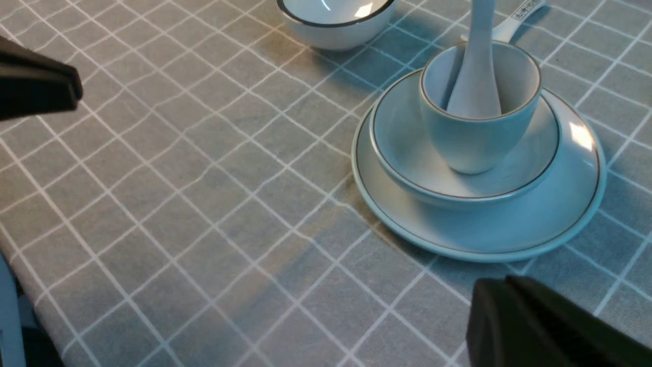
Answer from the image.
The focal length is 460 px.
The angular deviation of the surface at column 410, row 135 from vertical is 54 degrees.
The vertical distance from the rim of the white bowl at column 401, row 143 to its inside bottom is 4 centimeters.
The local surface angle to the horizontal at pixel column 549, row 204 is 11 degrees.
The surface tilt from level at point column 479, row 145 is 81 degrees.
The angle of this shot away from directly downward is 36 degrees.
